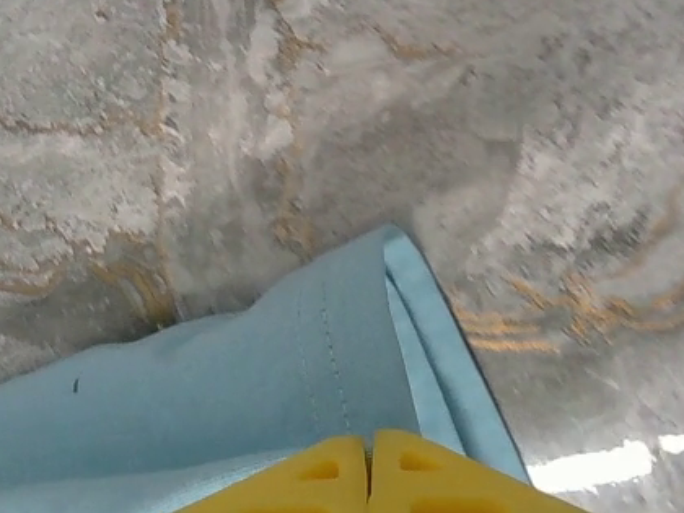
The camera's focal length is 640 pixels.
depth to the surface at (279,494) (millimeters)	75
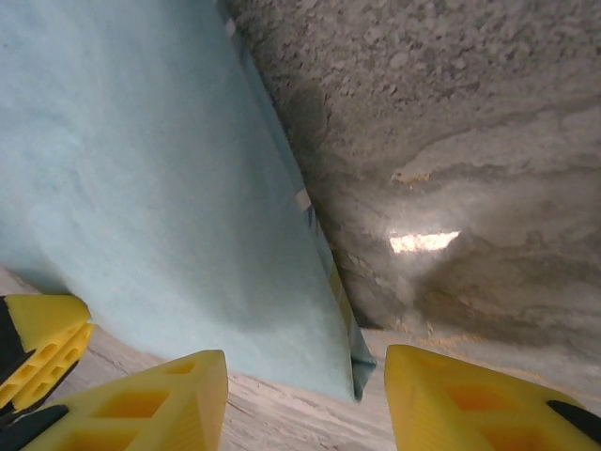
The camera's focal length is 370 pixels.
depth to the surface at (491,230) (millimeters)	76
